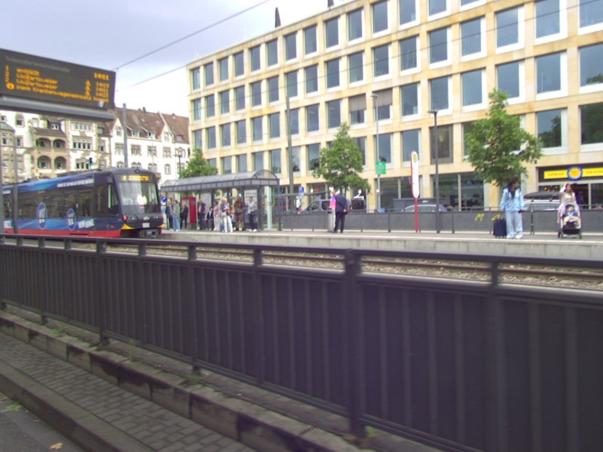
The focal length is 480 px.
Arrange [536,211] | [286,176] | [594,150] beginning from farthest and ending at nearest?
[286,176] → [594,150] → [536,211]

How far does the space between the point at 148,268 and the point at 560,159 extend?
3022 cm

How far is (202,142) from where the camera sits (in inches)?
2307

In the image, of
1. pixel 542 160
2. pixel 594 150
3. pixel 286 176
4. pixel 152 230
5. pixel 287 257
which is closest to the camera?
pixel 287 257

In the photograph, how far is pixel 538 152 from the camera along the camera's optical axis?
27.3 meters

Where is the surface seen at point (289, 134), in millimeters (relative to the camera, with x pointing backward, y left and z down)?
(-41662, 1020, -7726)

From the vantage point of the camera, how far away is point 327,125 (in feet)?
150

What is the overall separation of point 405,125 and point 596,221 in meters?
25.8

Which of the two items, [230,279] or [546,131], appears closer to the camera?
[230,279]

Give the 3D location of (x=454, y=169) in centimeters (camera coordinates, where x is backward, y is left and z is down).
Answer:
(-3653, -1179, -426)

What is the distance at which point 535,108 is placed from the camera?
32.3 meters

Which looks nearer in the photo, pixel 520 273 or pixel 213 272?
pixel 213 272

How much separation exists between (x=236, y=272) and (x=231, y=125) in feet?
159

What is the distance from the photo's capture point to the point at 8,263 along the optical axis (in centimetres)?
602

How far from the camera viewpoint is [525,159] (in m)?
32.8

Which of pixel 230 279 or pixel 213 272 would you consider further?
pixel 213 272

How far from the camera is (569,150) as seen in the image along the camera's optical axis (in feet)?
103

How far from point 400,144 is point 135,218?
25174 millimetres

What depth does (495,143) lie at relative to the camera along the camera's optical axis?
91.4ft

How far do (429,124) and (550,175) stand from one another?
9921 millimetres

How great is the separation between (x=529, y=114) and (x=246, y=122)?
29959mm

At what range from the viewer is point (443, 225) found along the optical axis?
59.7 feet

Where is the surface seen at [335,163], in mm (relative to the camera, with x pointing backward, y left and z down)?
(-34611, -2454, -4397)
